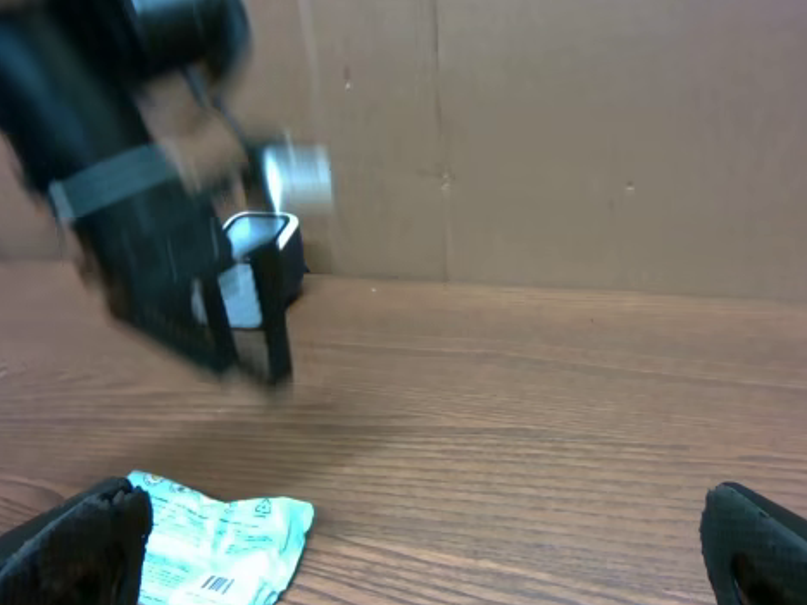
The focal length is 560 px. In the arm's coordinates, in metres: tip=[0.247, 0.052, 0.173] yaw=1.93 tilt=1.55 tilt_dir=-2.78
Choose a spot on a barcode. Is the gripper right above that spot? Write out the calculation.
Barcode: at (218, 583)
Where the gripper would land: below the picture
Offset right in the picture ~ -0.119 m
Offset up in the picture ~ 0.118 m
Picture right, in the arm's axes = (cos(yaw), sin(yaw)) = (cos(1.93), sin(1.93)) = (-0.352, 0.936)
Picture up, in the arm's axes = (-sin(yaw), cos(yaw)) = (-0.936, -0.352)
Move = offset right * picture right + offset up * picture up = -0.119 * (-0.352, 0.936) + 0.118 * (-0.936, -0.352) = (-0.069, -0.153) m
Goal = tip + move = (0.247, 0.052) + (-0.069, -0.153) = (0.178, -0.101) m
Distance to move = sqrt((-0.069)**2 + (-0.153)**2) = 0.168 m
Lined up (within 0.02 m)? 0.168 >= 0.02, so no
